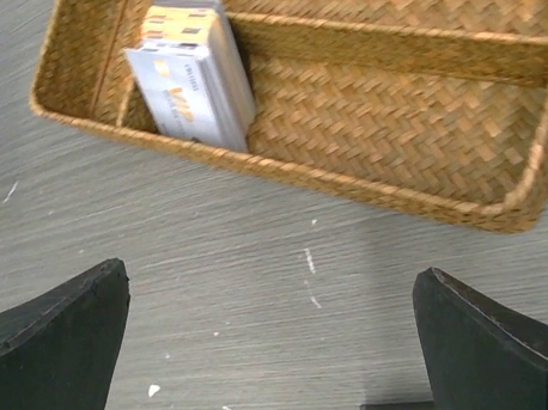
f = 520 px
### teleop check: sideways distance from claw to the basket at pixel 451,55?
right: 9.3 centimeters

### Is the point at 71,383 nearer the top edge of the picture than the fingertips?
no

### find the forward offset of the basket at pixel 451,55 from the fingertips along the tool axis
15.7 centimeters

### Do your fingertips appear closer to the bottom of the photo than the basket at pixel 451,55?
yes

